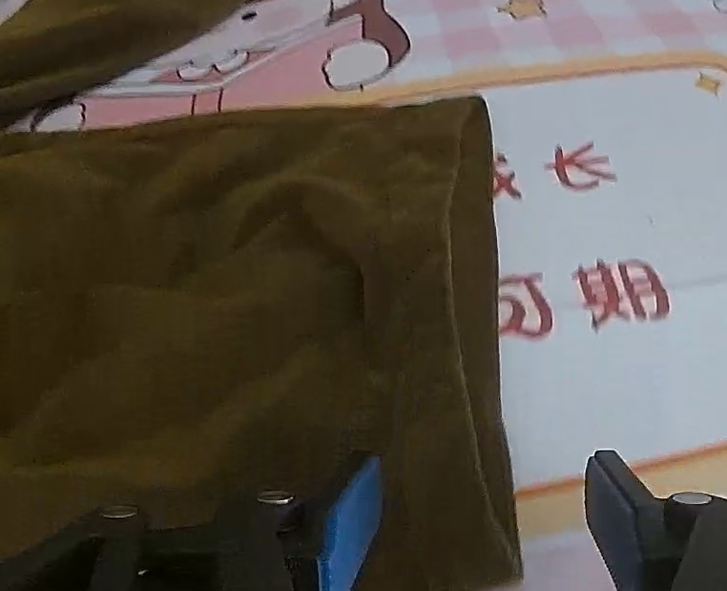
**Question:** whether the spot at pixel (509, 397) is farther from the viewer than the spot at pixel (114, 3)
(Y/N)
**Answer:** N

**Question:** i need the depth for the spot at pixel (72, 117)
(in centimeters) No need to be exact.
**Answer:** 35 centimetres

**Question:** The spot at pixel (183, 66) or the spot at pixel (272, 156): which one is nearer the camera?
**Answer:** the spot at pixel (272, 156)

